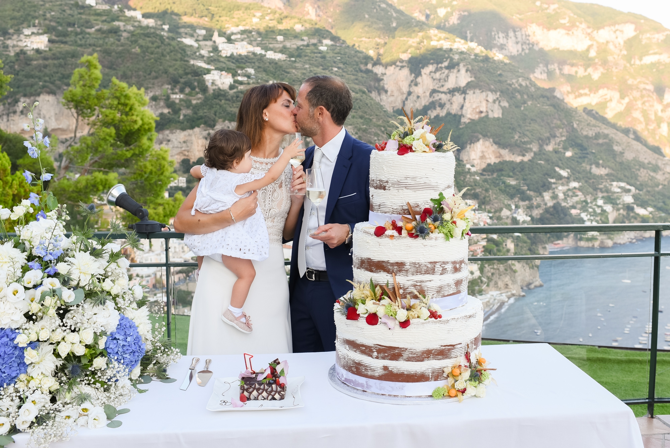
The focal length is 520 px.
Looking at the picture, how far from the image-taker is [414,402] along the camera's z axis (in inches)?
66.1

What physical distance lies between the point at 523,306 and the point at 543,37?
6159 cm

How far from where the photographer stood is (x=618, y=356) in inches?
145

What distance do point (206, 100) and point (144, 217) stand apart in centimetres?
3676

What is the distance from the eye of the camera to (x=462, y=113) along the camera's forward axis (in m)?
43.1

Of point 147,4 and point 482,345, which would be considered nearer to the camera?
point 482,345

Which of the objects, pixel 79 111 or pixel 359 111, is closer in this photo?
pixel 79 111

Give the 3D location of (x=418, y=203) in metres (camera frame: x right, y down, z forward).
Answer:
(0.29, -0.07, 1.79)

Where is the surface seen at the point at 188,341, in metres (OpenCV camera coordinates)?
(-0.77, 0.61, 2.74)

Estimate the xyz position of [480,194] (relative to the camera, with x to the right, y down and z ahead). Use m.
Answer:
(10.29, -2.10, 36.94)

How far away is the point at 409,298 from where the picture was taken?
68.0 inches

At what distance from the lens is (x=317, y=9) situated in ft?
168

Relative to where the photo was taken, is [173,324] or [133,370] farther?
[173,324]

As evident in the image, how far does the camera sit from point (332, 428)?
1.54m

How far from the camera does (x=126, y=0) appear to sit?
4584 cm

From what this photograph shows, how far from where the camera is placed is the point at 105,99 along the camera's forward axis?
31156 millimetres

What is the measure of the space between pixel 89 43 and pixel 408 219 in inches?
1685

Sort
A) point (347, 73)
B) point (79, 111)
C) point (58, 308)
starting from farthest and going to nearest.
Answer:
point (347, 73)
point (79, 111)
point (58, 308)

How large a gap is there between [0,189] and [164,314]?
50.8 ft

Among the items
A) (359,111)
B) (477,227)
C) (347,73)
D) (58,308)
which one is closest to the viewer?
(58,308)

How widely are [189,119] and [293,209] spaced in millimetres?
37306

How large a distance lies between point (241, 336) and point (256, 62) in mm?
41185

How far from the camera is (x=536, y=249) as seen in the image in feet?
113
